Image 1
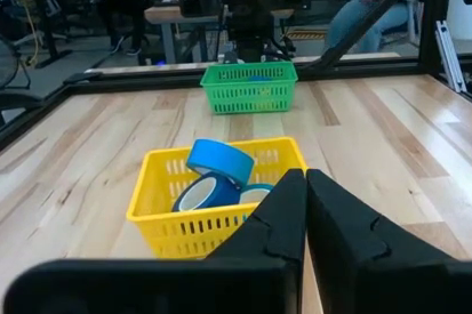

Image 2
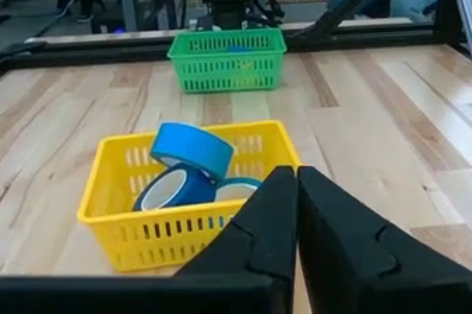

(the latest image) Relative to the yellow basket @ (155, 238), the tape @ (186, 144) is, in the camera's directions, 1.5 cm right, 6.0 cm up and 3.1 cm forward.
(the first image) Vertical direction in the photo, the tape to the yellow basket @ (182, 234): down.
